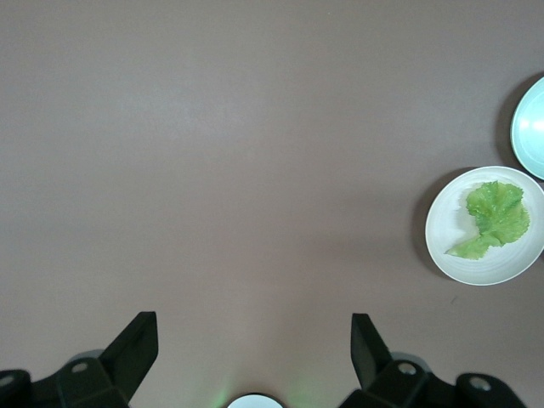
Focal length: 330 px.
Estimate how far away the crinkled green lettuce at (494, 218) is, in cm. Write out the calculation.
True span ≈ 14.6 cm
Endpoints: (480, 257), (508, 183)
Span in the image = √((508 − 480)² + (257 − 183)²) = 79 px
Distance from the camera = focal length × true span ÷ span in the image = 330 × 14.6 ÷ 79 = 61.0 cm
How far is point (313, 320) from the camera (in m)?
0.676
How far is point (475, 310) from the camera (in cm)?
65.9
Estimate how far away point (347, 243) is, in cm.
64.4
